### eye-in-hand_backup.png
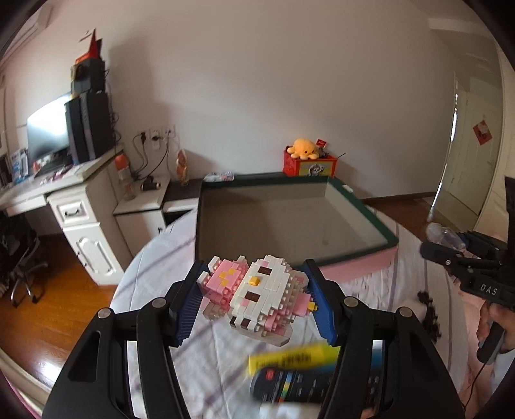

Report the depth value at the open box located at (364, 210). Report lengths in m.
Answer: About 0.307 metres
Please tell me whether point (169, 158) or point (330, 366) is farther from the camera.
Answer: Point (169, 158)
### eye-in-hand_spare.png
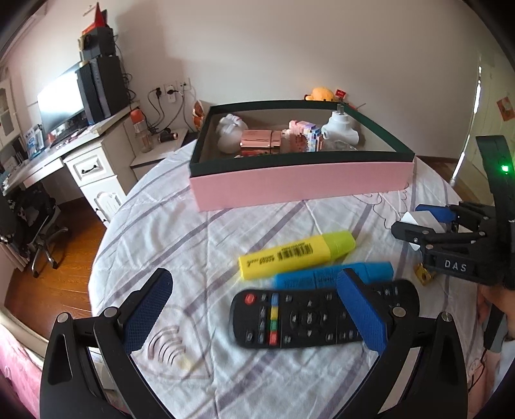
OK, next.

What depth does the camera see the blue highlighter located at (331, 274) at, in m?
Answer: About 0.140 metres
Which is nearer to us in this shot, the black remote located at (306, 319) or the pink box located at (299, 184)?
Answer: The black remote
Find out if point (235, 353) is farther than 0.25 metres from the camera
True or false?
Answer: False
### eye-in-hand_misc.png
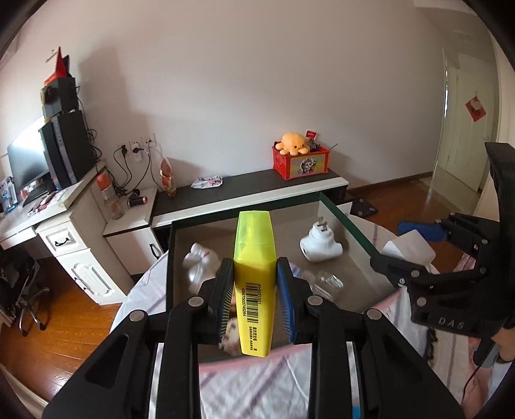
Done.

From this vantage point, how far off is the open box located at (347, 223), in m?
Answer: About 0.292 metres
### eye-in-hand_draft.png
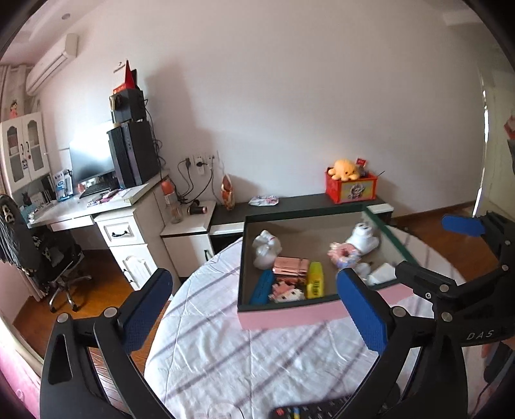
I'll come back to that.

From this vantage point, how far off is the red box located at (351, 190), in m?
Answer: About 1.175 metres
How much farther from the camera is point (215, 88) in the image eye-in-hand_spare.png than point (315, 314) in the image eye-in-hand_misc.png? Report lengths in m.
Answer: 1.000 metres
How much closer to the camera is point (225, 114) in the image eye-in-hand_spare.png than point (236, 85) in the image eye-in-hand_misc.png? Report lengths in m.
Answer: 0.648 metres
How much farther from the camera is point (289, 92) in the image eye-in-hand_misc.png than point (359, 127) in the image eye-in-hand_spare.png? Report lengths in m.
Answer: 0.796 metres
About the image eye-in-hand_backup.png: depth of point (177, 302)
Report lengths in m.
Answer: About 0.072 metres
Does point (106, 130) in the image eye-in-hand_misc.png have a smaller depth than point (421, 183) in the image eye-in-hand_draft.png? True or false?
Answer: True
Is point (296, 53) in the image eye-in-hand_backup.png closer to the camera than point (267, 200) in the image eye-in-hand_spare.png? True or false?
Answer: False
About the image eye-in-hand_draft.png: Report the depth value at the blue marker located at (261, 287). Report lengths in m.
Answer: About 0.293 metres
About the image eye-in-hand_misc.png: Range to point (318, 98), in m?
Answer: About 1.174 metres
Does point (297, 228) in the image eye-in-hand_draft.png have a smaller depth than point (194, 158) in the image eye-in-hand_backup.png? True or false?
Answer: True
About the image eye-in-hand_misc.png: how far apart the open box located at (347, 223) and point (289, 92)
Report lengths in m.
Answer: About 1.138 metres
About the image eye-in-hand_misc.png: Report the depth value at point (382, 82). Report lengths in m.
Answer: About 1.188 metres
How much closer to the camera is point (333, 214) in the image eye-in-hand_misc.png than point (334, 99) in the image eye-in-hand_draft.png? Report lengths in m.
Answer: 0.789 metres
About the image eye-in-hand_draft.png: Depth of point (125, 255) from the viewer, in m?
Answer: About 0.947 metres
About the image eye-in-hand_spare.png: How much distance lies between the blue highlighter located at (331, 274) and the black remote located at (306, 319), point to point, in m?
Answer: About 0.043 metres
